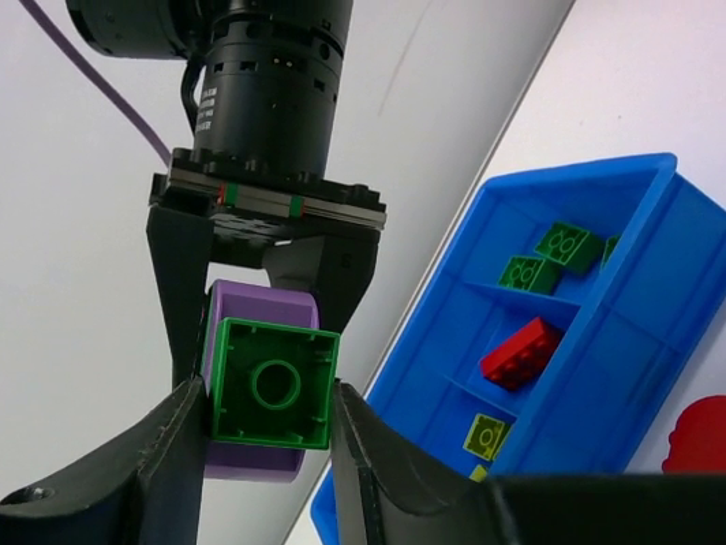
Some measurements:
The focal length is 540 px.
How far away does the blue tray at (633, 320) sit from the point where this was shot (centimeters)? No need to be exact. 31cm
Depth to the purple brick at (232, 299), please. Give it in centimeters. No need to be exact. 16cm
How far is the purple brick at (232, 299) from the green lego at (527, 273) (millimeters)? 374mm
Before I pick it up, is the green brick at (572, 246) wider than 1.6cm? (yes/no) yes
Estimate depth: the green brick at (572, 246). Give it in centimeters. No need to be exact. 42cm
